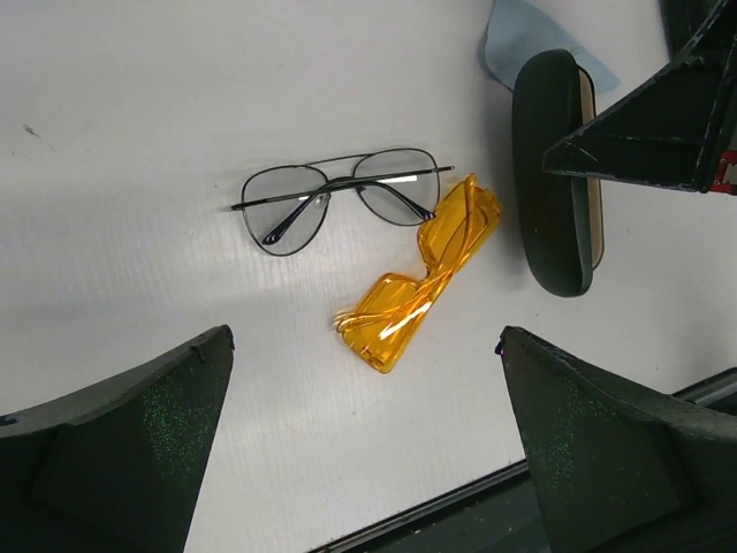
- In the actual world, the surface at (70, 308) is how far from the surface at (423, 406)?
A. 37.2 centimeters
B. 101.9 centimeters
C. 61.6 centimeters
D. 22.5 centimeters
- D.
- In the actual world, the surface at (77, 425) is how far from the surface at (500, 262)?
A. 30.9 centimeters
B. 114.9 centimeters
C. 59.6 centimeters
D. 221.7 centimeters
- A.
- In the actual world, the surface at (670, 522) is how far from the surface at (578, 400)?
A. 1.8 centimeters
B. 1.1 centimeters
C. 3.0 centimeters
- C.
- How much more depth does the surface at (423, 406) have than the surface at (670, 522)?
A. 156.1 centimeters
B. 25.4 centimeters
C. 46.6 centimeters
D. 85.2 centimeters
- B.
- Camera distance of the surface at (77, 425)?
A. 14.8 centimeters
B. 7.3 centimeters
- B.
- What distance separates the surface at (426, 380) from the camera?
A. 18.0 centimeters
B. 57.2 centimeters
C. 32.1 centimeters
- C.
